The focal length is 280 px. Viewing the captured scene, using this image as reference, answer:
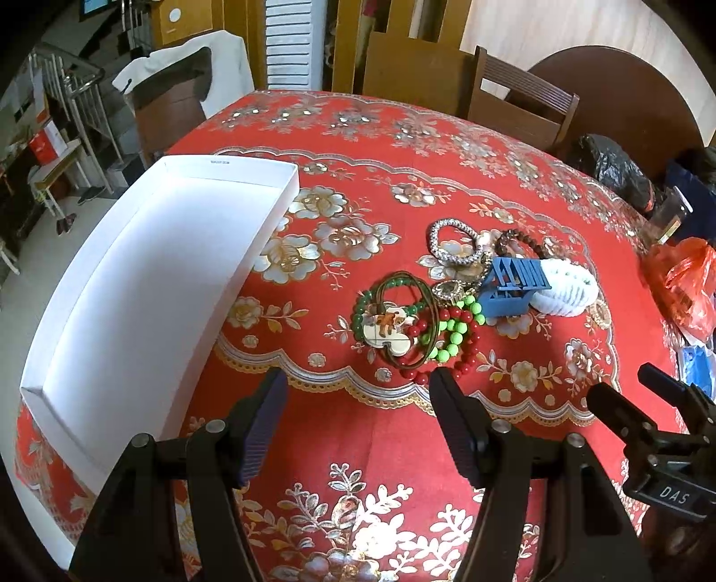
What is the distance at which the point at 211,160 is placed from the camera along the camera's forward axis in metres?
0.26

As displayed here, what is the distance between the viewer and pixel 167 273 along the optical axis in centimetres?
20.7

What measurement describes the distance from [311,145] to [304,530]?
416 millimetres

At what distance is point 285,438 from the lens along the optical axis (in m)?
0.16

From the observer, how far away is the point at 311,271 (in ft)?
0.74

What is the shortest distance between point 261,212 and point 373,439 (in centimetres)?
22.7

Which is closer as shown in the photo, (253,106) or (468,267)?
(468,267)

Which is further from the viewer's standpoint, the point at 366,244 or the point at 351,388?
the point at 366,244

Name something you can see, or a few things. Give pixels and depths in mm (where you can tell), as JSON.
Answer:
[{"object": "brown bead bracelet", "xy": [520, 237]}, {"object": "white box", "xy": [157, 278], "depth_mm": 203}, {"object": "dark green bead bracelet", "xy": [358, 314]}, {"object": "blue toy house", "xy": [515, 287], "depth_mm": 184}, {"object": "cream flower charm", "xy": [385, 331], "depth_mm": 192}, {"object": "rhinestone bracelet", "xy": [452, 244]}]

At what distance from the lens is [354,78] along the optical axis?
77.0 centimetres

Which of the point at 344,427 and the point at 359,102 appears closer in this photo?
the point at 344,427

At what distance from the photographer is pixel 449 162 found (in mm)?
345

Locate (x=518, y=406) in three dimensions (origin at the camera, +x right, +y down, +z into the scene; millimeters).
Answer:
(129, 85, 184)

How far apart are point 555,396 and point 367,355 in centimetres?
17.5

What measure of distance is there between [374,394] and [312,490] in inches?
3.13

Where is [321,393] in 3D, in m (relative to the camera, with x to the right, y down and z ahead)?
(-0.026, 0.063, 0.179)

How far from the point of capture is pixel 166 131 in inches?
26.73

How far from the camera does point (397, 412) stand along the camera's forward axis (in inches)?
6.96
